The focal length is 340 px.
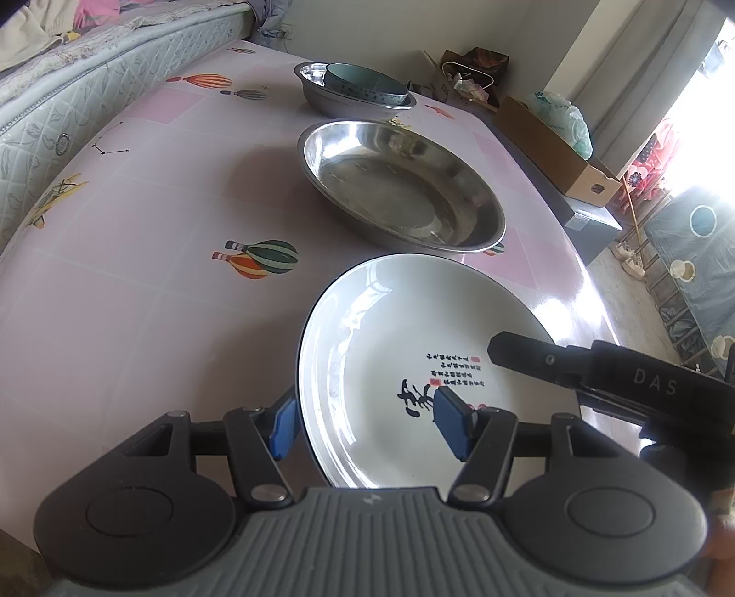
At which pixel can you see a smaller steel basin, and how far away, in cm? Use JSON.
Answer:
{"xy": [322, 99], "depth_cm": 35.3}

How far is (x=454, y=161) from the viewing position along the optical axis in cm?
33.7

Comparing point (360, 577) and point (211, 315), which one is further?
point (211, 315)

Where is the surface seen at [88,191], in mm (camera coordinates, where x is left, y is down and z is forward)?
(227, -99, 193)

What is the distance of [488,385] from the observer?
0.681 feet

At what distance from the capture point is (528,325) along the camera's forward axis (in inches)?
8.74

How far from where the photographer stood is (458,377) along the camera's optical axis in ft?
0.68

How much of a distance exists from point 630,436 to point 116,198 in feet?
1.64

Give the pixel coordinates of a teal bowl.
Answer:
[368, 85]

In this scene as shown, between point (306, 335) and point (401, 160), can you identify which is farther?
point (401, 160)

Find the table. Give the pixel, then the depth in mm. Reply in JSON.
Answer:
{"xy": [138, 299], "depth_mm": 170}

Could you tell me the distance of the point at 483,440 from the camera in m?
0.08

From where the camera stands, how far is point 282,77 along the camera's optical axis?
43.9 centimetres

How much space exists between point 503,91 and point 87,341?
6.184ft

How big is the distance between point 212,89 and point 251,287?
342 mm

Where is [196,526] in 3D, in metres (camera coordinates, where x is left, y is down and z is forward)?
(0.031, 0.038, 0.047)

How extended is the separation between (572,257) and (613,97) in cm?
130.5

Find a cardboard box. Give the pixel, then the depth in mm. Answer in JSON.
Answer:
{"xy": [551, 147], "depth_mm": 785}

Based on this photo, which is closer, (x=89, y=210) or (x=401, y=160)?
(x=89, y=210)

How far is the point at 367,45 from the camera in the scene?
57.10 inches

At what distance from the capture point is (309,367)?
0.15 metres

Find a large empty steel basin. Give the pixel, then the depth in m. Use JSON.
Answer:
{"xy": [404, 188], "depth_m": 0.326}

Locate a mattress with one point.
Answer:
[92,92]
